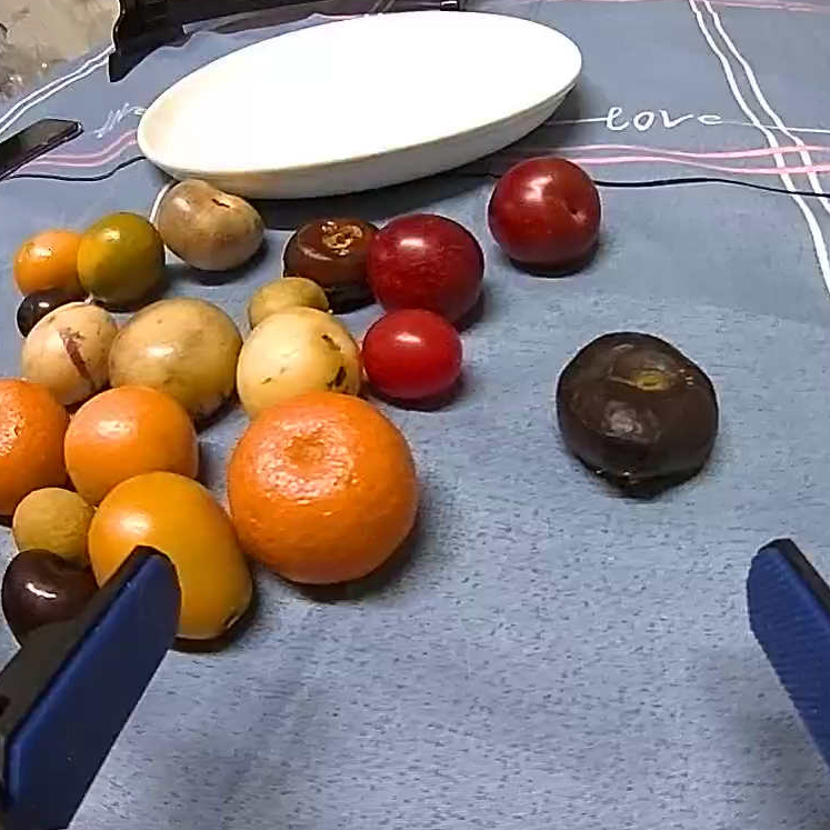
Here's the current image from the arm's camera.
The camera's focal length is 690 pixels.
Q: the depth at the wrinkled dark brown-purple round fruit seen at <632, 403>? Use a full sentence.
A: The camera is separated from the wrinkled dark brown-purple round fruit seen at <632, 403> by 169 millimetres.
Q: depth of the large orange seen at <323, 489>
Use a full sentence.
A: Relative to the camera, the large orange seen at <323, 489> sits at a depth of 142 millimetres.
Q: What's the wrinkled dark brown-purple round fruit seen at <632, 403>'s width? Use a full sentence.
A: The width across the wrinkled dark brown-purple round fruit seen at <632, 403> works out to 45 millimetres.
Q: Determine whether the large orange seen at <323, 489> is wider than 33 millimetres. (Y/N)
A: Y
